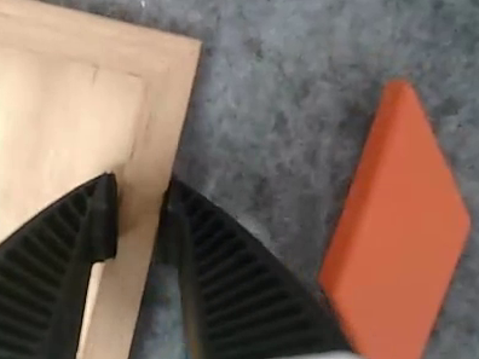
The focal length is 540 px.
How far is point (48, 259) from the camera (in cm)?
9.3
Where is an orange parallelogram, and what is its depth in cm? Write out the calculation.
Location: (393, 232)
Opposite edges: (339, 216), (459, 258)
Size in pixels = √((459 - 339)² + (258 - 216)²) = 127 px
Actual size ≈ 2.7 cm
Distance = focal length × actual size / size in pixels = 540 × 2.7 / 127 = 11.5 cm
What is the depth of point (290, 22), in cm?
12.0
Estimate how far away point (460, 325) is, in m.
0.13
